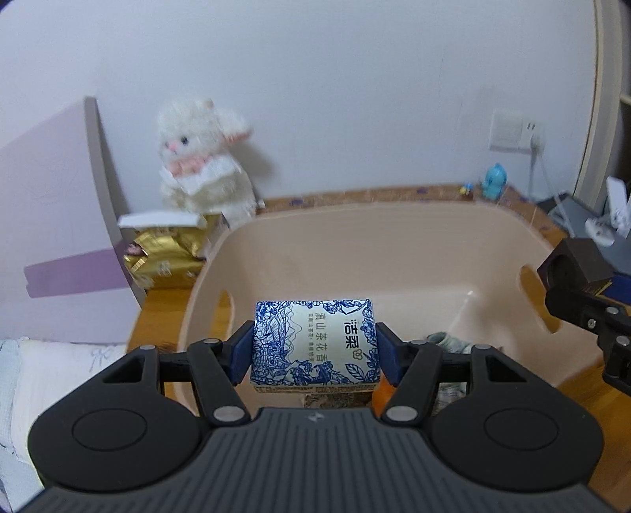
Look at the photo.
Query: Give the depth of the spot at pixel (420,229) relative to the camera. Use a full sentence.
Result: The depth of the spot at pixel (420,229) is 28.9 centimetres.
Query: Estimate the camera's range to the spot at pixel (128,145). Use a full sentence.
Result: Measured from the camera, the spot at pixel (128,145) is 45.0 centimetres away.
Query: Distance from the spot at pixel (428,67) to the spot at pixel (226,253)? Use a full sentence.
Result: The segment joining the spot at pixel (226,253) and the spot at pixel (428,67) has a length of 47.8 centimetres.
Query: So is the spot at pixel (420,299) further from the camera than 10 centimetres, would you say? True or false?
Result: True
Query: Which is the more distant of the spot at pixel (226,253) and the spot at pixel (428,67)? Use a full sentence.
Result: Ranking the spot at pixel (226,253) and the spot at pixel (428,67) by depth, the farther comes out as the spot at pixel (428,67).
